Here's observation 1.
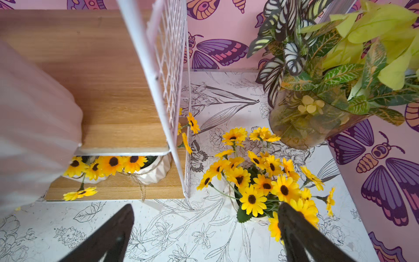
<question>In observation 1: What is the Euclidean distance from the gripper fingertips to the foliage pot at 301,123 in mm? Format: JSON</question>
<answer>{"answer_mm": 321}</answer>
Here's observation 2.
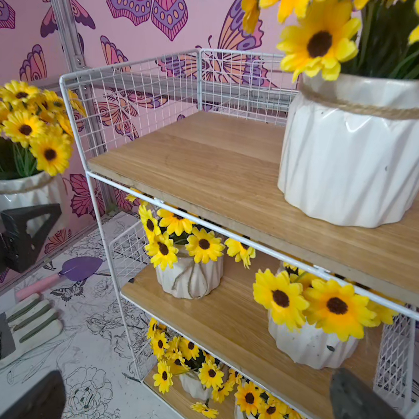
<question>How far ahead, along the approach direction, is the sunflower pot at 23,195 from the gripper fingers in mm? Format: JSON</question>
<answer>{"answer_mm": 233}</answer>
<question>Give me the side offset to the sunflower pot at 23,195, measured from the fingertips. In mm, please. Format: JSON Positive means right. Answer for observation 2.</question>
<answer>{"right_mm": -205}</answer>
